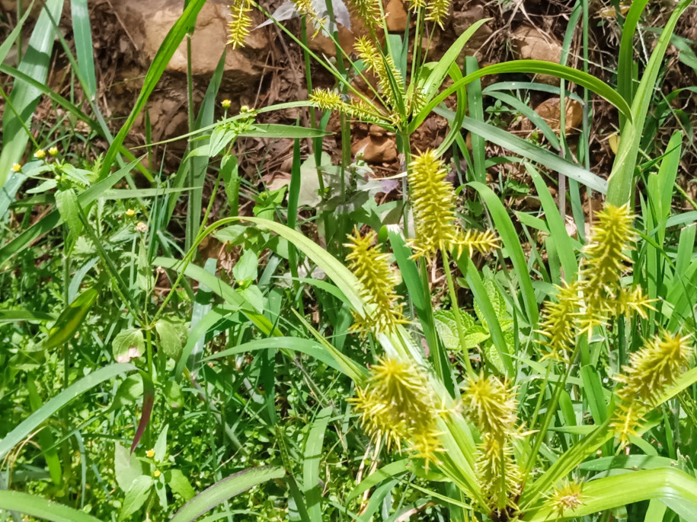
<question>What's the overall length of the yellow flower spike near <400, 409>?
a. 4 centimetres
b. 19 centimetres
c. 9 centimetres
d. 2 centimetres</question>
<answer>a</answer>
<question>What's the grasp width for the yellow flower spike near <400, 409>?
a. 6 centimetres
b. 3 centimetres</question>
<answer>b</answer>
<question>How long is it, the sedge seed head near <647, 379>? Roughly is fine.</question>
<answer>4 centimetres</answer>
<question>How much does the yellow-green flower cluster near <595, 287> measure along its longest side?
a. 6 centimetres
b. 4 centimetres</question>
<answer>a</answer>
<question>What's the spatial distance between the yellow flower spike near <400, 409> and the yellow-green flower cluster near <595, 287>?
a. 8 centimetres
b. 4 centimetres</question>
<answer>a</answer>
